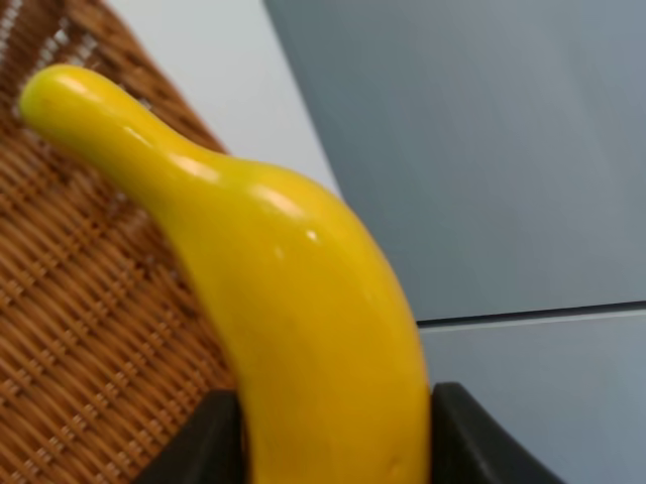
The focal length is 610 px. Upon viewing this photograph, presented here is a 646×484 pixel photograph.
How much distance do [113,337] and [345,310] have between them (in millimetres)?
170

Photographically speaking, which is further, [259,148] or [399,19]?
[399,19]

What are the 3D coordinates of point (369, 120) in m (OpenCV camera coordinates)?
(0.033, -0.090, 0.450)

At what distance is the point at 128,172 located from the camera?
10.6 centimetres

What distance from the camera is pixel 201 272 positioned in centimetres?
10.3

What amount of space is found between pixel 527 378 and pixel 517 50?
0.725 ft

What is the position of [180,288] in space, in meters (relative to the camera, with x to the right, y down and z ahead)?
(-0.061, 0.019, 0.258)

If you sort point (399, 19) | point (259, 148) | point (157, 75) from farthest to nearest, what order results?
point (399, 19)
point (259, 148)
point (157, 75)

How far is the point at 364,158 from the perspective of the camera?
46.8 cm

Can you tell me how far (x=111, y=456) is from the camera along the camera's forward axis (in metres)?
0.235

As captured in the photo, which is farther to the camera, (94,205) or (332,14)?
(332,14)

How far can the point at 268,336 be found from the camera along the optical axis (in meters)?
0.098

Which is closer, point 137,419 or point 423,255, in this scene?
point 137,419

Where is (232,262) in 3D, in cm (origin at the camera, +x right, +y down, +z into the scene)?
(-1.5, 0.3, 10.0)

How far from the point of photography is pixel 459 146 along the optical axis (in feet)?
1.328

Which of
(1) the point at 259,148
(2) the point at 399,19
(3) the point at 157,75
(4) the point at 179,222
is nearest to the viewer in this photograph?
(4) the point at 179,222

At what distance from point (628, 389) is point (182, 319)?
0.283 m

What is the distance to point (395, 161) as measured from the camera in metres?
0.448

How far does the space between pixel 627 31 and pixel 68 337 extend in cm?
32.7

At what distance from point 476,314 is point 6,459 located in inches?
12.62

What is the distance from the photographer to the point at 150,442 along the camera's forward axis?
0.244 meters

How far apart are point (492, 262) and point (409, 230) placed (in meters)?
0.071

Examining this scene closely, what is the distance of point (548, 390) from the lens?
16.64 inches
